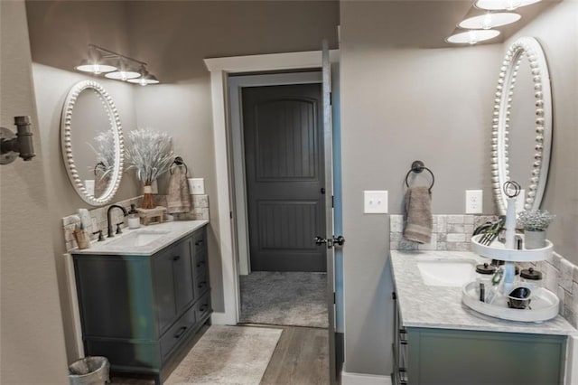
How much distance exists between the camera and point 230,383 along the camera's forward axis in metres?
2.55

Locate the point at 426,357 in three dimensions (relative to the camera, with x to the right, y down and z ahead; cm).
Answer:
(50, 59, 144)

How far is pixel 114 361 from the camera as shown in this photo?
2.58m

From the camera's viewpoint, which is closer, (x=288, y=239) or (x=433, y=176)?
(x=433, y=176)

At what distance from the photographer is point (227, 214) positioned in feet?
10.8

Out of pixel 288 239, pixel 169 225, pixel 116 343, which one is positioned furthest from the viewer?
pixel 288 239

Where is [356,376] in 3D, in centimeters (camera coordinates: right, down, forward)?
(39, 107, 234)

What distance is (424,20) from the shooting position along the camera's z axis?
81.2 inches

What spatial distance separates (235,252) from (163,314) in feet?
3.01

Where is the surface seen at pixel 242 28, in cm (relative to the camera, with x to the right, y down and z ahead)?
(-36, -126, 308)

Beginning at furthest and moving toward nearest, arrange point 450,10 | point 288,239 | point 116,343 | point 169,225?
point 288,239 > point 169,225 > point 116,343 > point 450,10

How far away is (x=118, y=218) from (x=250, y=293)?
5.31 feet

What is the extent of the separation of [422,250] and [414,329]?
2.65 ft

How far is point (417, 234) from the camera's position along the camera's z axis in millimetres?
2078

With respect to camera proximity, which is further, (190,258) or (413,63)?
(190,258)

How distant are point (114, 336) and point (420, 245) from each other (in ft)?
6.43

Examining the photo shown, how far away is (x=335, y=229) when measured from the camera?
8.65ft

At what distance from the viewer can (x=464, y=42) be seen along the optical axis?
196cm

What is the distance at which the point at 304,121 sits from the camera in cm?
434

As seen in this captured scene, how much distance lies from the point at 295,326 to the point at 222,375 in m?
0.85

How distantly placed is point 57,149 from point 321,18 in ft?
6.64

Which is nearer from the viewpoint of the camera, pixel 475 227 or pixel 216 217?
pixel 475 227

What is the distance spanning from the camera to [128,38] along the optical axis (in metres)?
3.20
